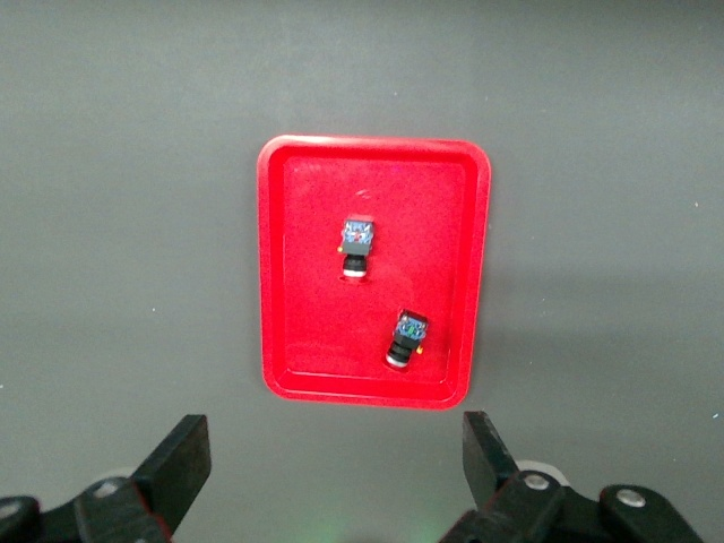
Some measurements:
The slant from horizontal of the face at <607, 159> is 0 degrees.
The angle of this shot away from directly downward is 14 degrees.
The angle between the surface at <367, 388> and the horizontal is 60 degrees.
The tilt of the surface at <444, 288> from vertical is 90 degrees.
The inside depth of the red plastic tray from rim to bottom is 0.9in.
